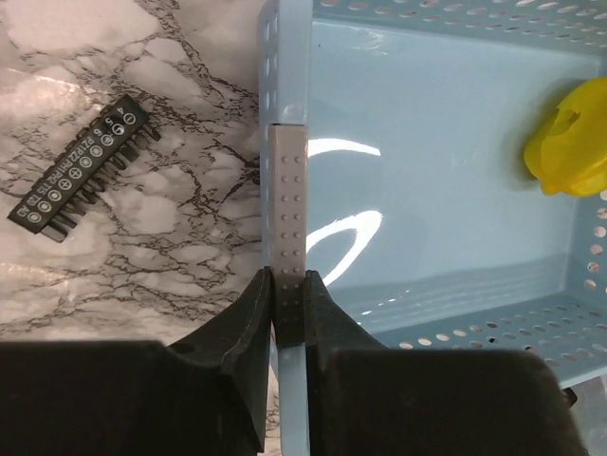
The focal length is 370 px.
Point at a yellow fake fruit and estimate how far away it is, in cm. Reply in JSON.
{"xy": [574, 138], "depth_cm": 23.7}
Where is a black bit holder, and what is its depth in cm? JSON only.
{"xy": [83, 166], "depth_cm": 16.9}
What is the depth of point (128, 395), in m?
0.032
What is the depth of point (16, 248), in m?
0.177
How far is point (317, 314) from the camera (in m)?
0.096
